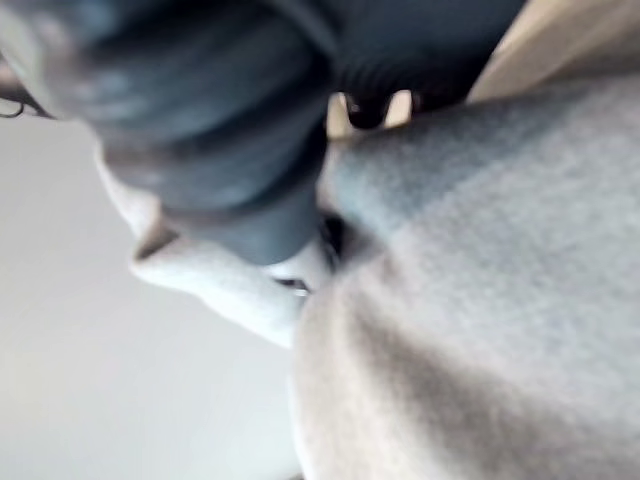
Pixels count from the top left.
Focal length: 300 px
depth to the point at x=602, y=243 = 62 mm
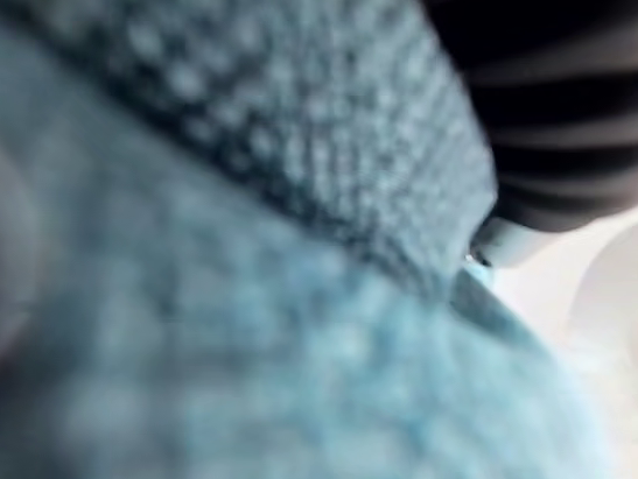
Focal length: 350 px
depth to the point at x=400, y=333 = 70 mm
